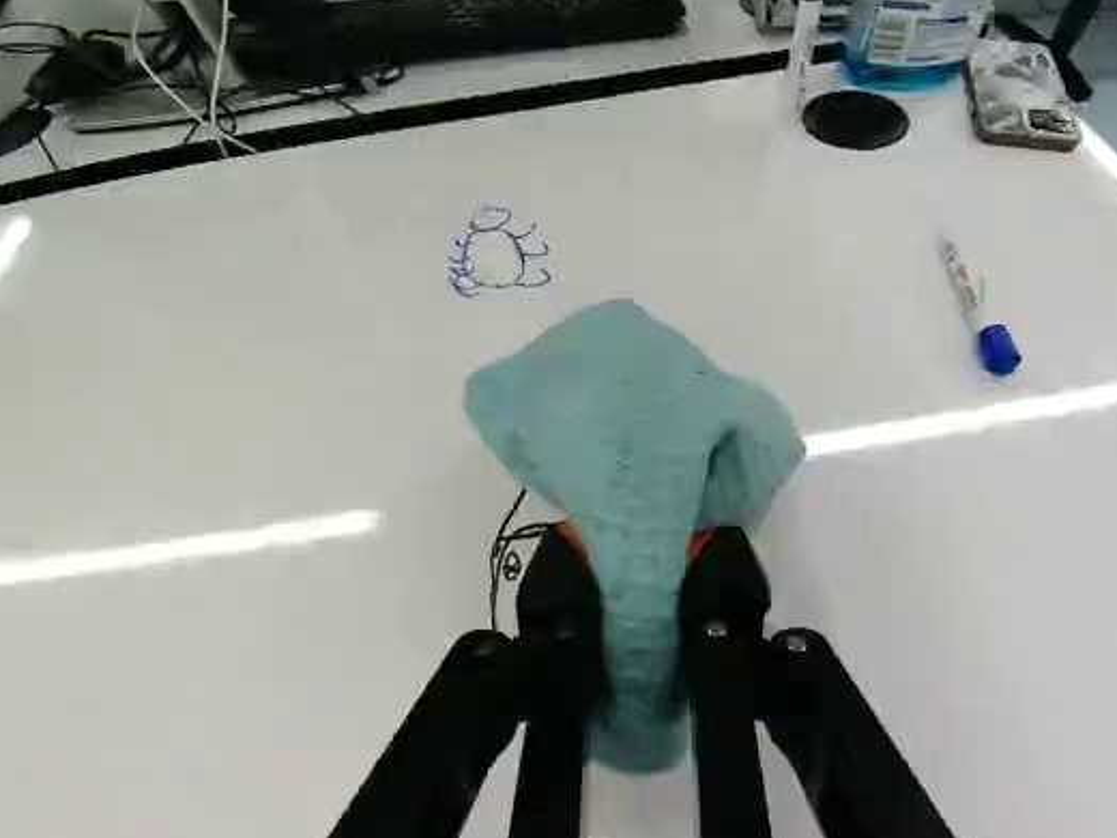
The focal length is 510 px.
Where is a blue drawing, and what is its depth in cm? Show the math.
Pixel: (499, 256)
Edges: (450, 255), (544, 241)
Apparent span = sqrt((544 - 450)**2 + (255 - 241)**2) = 95 px
Real span ~ 7.1 cm
Distance from the camera = focal length * real span / apparent span = 510 * 7.1 / 95 = 38.1 cm
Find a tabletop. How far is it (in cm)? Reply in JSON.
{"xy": [1047, 622], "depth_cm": 23.9}
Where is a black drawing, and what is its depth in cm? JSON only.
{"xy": [505, 544], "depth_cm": 27.2}
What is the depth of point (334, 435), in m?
0.311
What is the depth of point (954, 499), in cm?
27.2
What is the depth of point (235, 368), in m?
0.340
